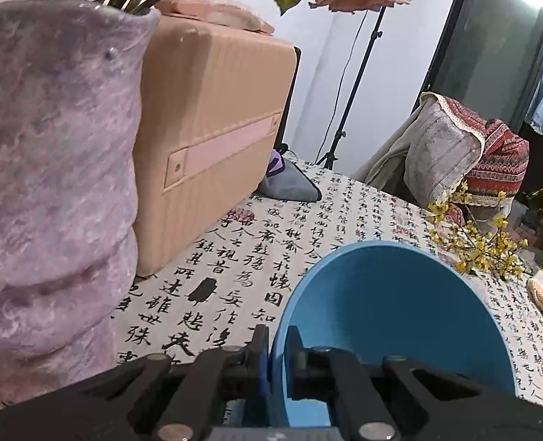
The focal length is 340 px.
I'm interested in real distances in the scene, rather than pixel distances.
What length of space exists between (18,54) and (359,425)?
12.9 cm

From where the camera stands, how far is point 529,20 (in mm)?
1430

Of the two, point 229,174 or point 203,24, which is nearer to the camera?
point 203,24

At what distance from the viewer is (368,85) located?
171.9 cm

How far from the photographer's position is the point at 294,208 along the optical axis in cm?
55.4

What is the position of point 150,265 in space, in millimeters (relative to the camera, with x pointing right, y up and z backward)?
(-110, -40, -298)

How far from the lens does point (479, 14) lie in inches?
60.64

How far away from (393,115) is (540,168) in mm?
2130

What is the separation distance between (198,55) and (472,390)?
0.250m

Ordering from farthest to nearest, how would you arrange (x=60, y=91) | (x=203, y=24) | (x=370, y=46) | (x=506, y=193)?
(x=370, y=46)
(x=506, y=193)
(x=203, y=24)
(x=60, y=91)

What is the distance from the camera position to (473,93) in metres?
1.780

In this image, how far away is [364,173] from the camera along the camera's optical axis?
137.1 cm

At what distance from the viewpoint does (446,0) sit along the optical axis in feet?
4.857

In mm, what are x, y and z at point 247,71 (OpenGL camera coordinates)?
(-24, 147, -318)

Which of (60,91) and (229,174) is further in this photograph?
(229,174)

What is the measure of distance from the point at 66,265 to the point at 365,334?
174 mm

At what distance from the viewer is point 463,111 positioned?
3.659 feet

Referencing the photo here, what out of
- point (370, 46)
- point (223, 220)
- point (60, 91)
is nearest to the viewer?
point (60, 91)

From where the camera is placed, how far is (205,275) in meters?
0.358

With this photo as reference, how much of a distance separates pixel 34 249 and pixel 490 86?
7.666 ft

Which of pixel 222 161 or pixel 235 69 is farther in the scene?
pixel 222 161

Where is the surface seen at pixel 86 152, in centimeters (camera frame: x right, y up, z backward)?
(-6.7, 2.6, -11.1)

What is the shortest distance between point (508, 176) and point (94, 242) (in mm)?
1325
